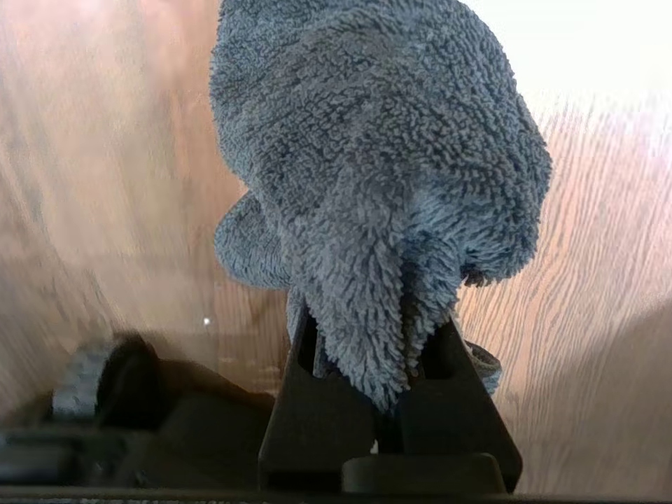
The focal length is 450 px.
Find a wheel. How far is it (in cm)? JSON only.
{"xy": [106, 394], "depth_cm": 49.9}
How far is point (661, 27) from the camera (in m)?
0.381
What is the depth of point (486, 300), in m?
0.523
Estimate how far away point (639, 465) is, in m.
0.649
